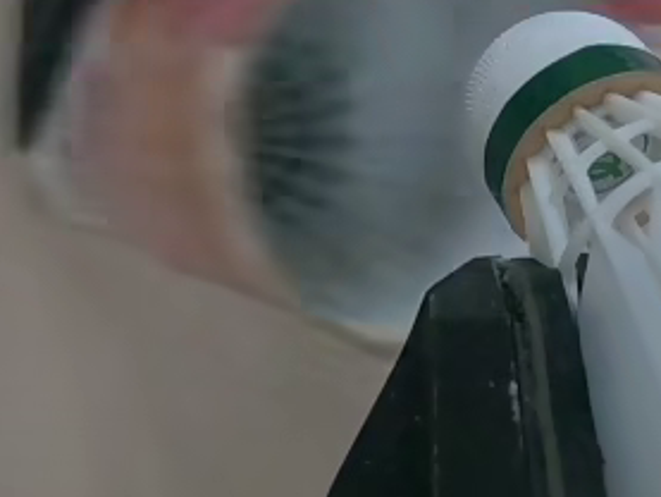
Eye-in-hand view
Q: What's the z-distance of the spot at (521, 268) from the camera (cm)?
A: 7.8 centimetres
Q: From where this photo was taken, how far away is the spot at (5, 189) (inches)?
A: 9.8 inches
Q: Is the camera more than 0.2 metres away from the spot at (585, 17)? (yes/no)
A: no
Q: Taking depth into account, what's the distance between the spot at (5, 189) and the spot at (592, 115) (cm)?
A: 18.6 centimetres
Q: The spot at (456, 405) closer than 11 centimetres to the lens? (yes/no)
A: yes
